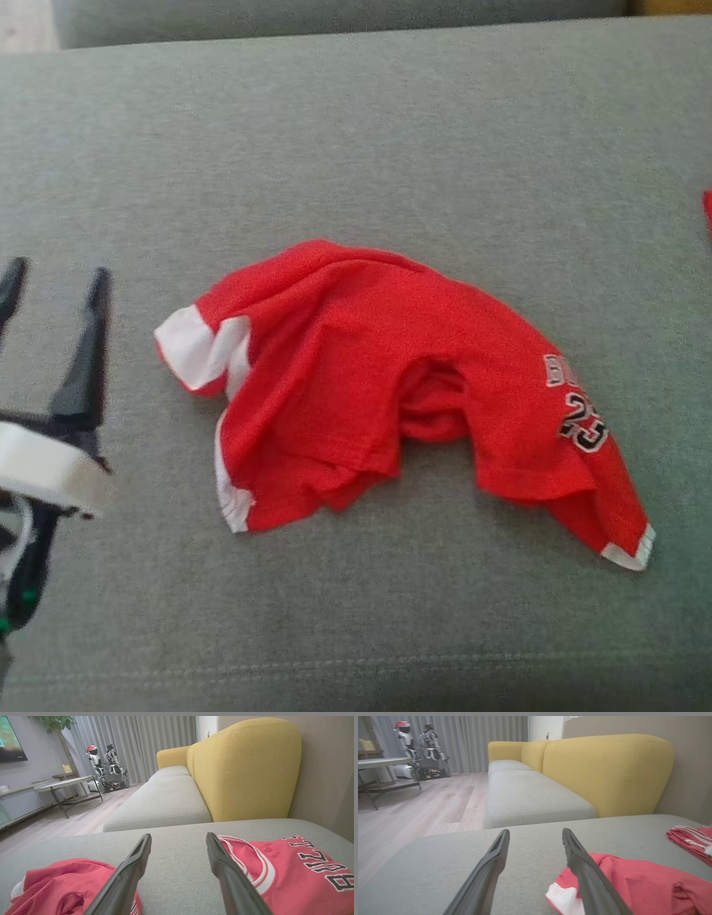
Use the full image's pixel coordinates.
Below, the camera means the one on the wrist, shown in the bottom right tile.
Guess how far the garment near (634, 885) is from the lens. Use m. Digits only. 0.187
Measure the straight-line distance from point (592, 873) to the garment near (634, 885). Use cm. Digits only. 17.9
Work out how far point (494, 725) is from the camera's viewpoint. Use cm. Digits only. 305.9
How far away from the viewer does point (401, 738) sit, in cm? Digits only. 243.0
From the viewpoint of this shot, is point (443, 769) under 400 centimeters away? Yes.
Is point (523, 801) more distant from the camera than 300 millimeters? Yes.
